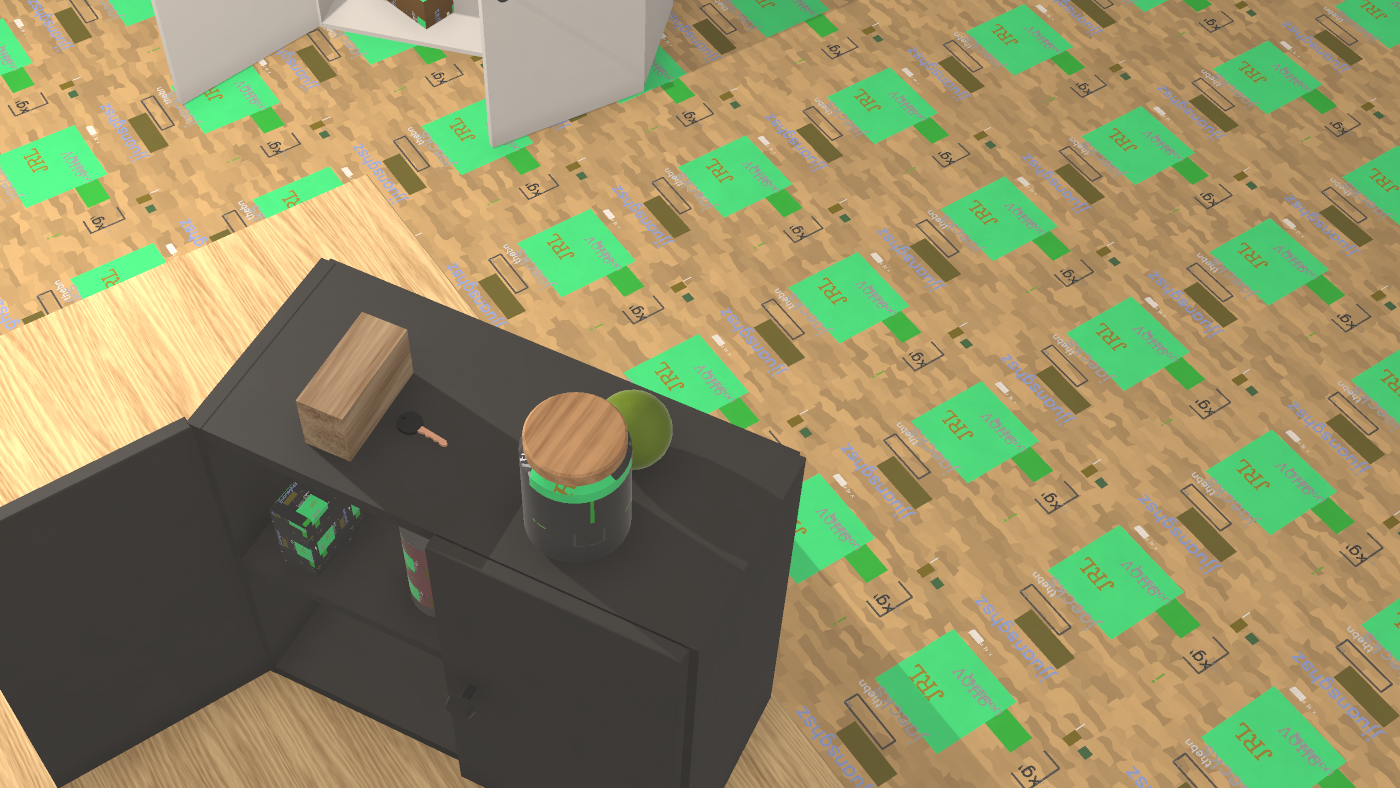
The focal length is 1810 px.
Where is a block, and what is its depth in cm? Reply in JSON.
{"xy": [355, 386], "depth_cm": 149.1}
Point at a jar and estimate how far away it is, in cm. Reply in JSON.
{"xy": [576, 477], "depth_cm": 136.9}
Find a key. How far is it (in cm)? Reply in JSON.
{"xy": [416, 427], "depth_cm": 153.7}
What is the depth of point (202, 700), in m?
1.842
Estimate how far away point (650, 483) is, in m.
1.516
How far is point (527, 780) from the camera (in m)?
1.746
